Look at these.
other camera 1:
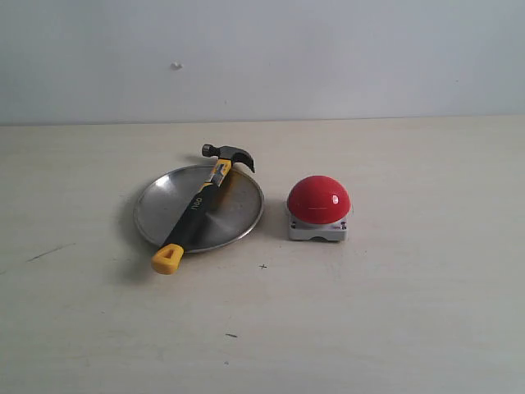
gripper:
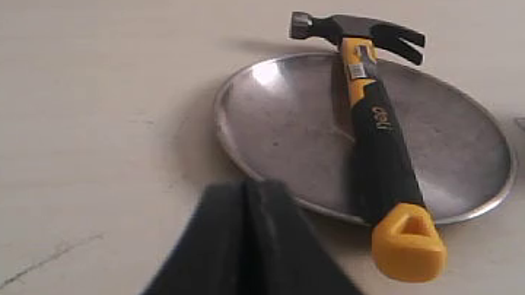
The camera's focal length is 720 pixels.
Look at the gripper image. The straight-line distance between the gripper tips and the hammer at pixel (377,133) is 32.3 cm.
